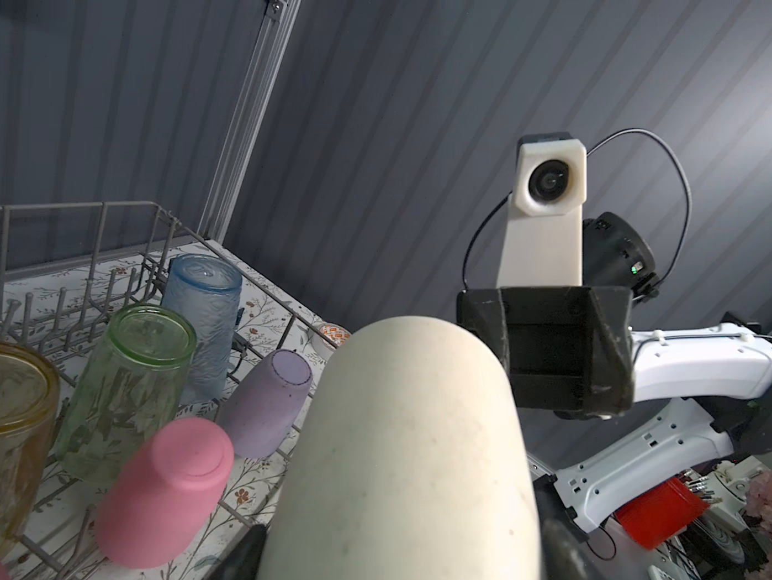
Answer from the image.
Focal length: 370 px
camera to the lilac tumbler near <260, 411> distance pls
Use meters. Approximately 0.387 meters
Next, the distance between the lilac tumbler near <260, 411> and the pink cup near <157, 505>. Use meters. Approximately 0.133 meters
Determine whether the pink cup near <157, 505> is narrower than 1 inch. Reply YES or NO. NO
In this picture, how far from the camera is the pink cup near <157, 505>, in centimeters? Approximately 26.3 centimeters
